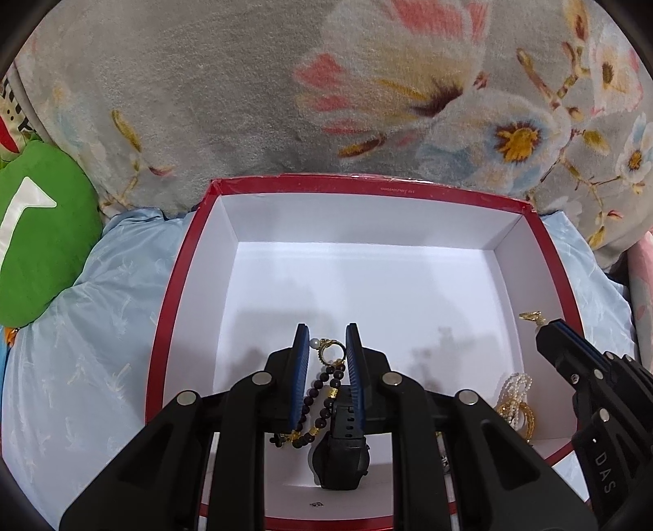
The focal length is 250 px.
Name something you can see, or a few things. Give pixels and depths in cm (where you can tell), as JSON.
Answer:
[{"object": "red box", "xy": [180, 286], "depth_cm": 15.4}, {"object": "pearl", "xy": [329, 350]}, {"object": "green cushion", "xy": [45, 229]}, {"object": "floral fleece blanket", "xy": [286, 102], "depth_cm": 20.8}, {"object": "black watch", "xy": [343, 449], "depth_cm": 13.9}, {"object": "dark bead bracelet", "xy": [327, 394]}]

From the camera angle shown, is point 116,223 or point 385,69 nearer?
point 385,69

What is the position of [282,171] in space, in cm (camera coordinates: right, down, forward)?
(-5.5, -11.7, 29.5)

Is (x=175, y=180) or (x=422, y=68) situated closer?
(x=422, y=68)

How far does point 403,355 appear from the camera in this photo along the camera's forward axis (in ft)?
0.689

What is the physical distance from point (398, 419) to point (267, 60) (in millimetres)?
260

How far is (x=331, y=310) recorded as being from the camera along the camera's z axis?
0.759 feet

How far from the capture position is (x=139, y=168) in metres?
0.259

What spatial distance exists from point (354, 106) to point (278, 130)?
84mm

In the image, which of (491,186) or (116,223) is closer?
(491,186)

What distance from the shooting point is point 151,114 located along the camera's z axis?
193 mm

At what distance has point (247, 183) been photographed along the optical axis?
19.9 centimetres

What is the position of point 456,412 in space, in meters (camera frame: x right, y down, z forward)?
(0.041, 0.046, 0.061)

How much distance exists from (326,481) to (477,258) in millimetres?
280

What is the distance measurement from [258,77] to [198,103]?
0.072 m

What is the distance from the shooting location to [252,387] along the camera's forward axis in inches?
2.87

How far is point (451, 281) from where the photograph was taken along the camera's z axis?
9.85 inches

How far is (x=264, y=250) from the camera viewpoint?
0.263 m
